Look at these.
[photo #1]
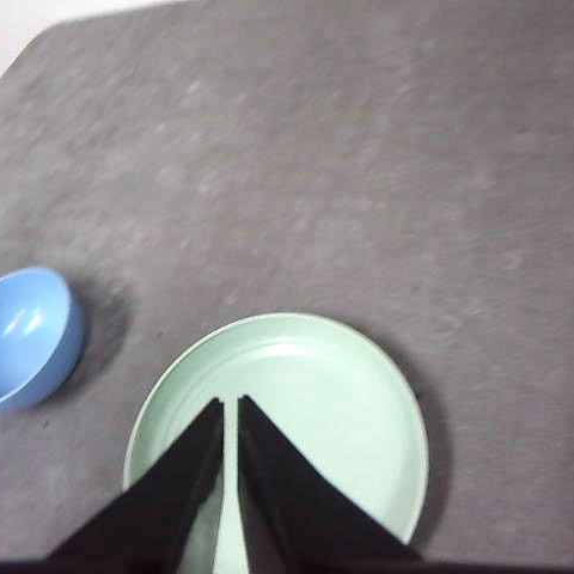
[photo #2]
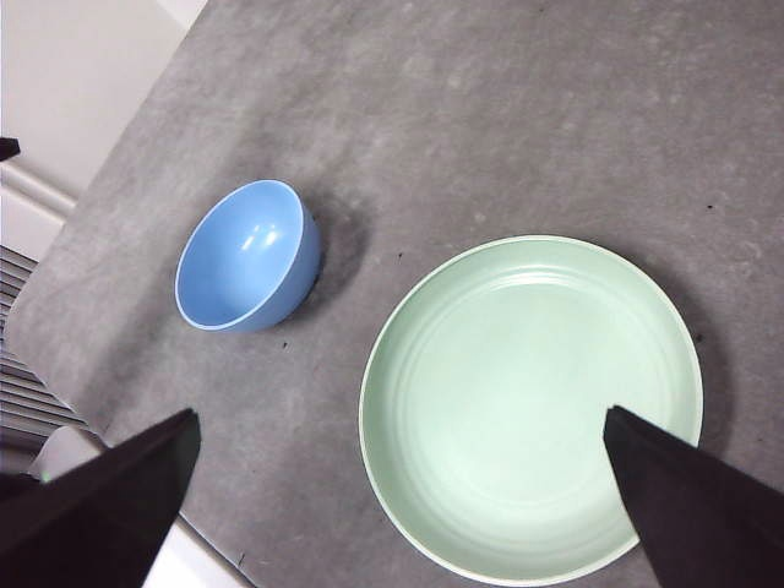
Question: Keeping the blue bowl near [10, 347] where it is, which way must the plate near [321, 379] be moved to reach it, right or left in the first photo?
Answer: left

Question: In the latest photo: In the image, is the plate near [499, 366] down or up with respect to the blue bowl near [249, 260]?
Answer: down

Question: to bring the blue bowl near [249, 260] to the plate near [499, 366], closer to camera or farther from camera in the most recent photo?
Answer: closer

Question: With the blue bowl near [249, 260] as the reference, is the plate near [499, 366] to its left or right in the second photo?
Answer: right

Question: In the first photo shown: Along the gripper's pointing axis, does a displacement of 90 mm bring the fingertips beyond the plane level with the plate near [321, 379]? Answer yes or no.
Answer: no

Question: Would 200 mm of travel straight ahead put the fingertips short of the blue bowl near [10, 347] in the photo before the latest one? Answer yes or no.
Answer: yes

